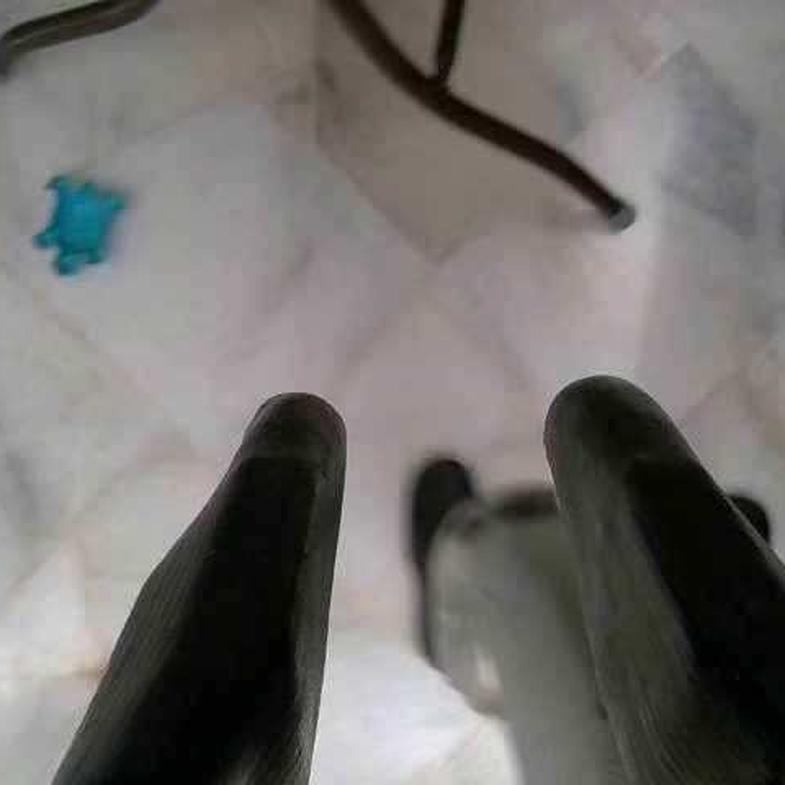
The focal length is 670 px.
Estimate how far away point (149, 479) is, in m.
0.64
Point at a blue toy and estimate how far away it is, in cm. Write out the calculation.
Pixel: (80, 221)
Opposite edges: (57, 269), (91, 182)
Size in the image = √((91 − 57)² + (269 − 182)²) = 93 px
Actual size ≈ 9.0 cm
Distance from the camera = focal length × actual size ÷ size in the image = 670 × 9.0 ÷ 93 = 64.8 cm
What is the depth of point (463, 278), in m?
0.65
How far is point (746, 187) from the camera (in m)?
0.67
